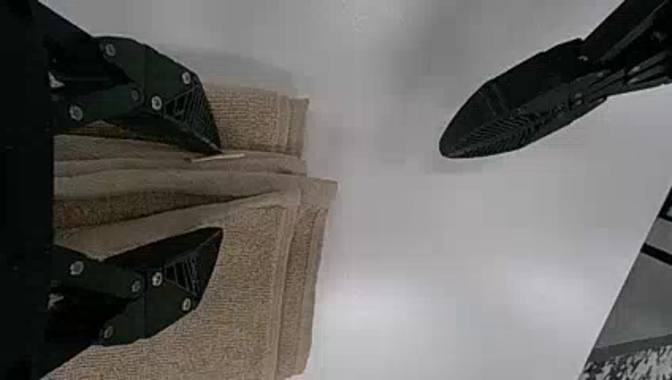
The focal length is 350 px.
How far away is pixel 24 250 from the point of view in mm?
96

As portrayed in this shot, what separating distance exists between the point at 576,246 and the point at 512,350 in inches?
6.02

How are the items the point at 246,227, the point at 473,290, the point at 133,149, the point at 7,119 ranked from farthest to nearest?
the point at 473,290, the point at 246,227, the point at 133,149, the point at 7,119

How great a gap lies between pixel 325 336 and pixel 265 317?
92 mm

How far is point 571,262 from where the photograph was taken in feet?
1.372

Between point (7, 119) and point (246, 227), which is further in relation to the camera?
point (246, 227)

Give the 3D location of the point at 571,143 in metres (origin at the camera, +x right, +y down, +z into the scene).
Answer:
(0.236, -0.046, 0.350)

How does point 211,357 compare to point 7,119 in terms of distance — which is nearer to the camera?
point 7,119

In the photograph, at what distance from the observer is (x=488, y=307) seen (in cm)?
38.6

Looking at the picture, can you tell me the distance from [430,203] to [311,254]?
0.403ft

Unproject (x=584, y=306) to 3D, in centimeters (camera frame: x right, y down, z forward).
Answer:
(33.1, 16.1, 46.4)

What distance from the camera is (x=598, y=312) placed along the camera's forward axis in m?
0.484

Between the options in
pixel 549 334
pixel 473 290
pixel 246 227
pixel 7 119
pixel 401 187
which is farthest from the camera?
pixel 549 334

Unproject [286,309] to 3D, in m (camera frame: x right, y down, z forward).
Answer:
(-0.039, 0.086, 0.244)

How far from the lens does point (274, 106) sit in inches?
8.05

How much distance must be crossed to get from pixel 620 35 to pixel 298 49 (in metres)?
0.177

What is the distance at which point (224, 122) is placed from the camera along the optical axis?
0.655ft

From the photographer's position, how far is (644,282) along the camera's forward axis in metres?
2.368

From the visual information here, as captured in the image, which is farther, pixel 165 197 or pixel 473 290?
pixel 473 290

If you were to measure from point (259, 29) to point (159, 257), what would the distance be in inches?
5.68

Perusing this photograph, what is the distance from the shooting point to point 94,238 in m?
0.177

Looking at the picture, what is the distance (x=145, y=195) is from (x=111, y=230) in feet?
0.078

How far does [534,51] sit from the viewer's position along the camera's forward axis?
29.5 cm
